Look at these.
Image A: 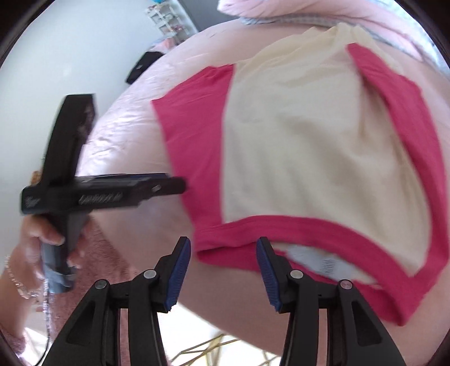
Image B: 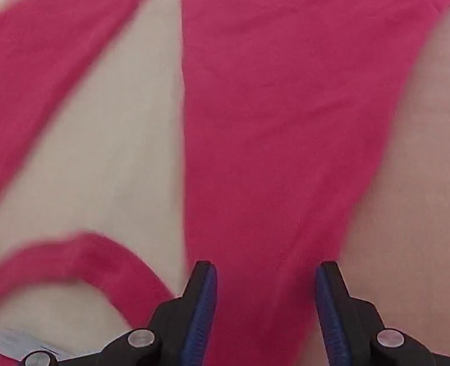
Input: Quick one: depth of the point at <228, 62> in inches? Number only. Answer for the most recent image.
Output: 7.6
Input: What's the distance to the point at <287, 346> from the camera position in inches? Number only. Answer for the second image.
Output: 4.9
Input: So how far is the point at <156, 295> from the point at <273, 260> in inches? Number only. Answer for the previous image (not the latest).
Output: 2.4
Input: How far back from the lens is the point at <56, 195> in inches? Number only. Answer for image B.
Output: 7.3
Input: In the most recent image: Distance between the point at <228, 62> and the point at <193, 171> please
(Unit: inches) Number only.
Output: 2.8
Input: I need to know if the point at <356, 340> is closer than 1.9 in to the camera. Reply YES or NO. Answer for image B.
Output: NO
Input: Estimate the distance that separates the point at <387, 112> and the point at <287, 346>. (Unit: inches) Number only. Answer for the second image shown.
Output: 4.6
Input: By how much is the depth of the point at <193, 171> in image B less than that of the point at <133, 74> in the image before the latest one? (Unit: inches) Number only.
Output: 46.5
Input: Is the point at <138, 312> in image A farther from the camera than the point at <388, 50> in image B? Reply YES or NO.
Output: NO
